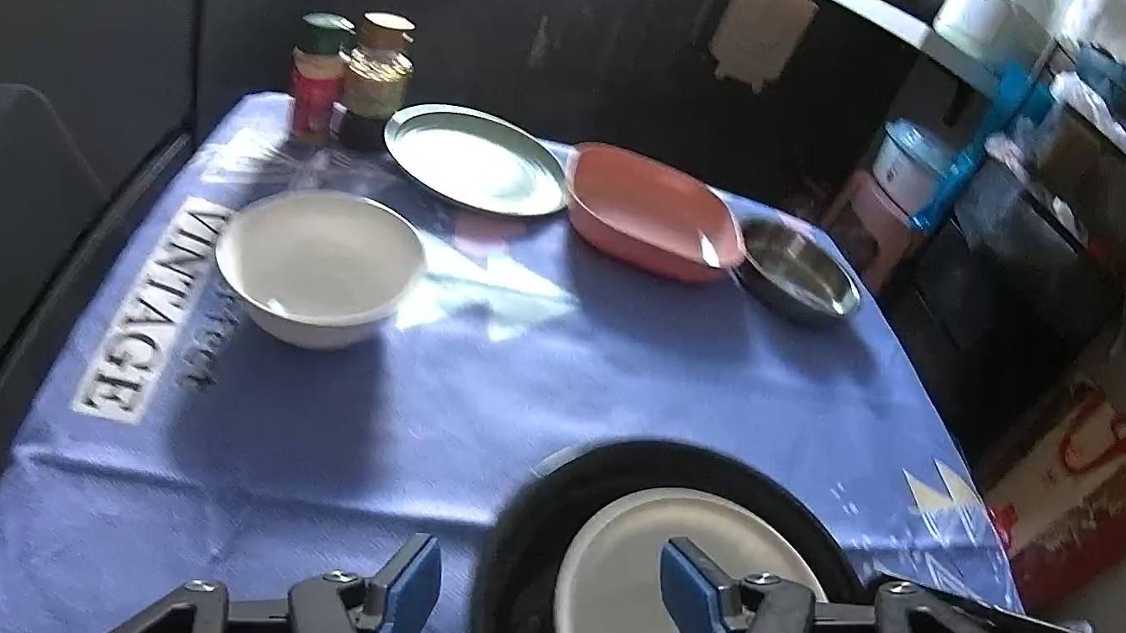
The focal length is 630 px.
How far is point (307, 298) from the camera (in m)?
0.310
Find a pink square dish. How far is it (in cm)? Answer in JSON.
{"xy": [638, 209], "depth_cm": 49.0}
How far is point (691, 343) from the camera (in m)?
0.399
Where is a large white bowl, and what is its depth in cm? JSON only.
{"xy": [320, 266], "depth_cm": 31.6}
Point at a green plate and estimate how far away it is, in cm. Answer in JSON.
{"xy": [474, 160], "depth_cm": 46.9}
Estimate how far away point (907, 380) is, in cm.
46.6
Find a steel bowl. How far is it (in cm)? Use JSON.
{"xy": [797, 266], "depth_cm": 51.8}
